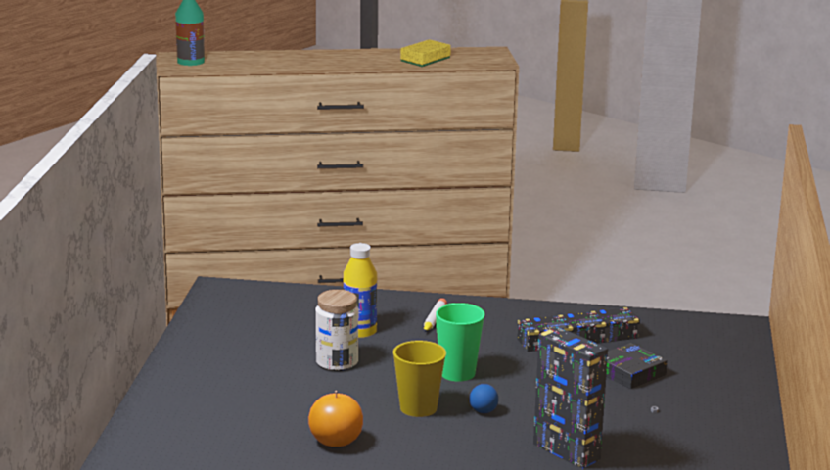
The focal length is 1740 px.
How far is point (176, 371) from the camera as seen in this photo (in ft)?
8.757

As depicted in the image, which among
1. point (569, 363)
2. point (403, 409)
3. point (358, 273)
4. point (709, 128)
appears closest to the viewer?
point (569, 363)

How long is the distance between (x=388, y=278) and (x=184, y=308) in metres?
1.611

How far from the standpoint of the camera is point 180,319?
2.841 metres

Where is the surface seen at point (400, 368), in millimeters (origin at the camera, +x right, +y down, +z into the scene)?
(-21, 194, 2521)

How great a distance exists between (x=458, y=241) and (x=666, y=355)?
67.99 inches

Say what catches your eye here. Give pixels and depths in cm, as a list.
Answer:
- jar (337, 330): 264.8 cm
- ball (484, 399): 253.8 cm

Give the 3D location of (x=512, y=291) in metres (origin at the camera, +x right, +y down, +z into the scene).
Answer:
(0.277, 0.160, 4.943)

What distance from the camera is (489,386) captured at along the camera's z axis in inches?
100.54

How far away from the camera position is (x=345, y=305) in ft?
8.657

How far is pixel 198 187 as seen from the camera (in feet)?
14.117

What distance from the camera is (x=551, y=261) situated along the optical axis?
16.874 ft

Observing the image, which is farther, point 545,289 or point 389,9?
point 389,9

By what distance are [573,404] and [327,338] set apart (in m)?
0.442

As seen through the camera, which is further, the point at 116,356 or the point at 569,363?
the point at 116,356

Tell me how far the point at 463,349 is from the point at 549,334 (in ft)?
0.809

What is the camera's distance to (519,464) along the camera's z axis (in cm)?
242.6

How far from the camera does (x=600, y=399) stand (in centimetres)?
239.8
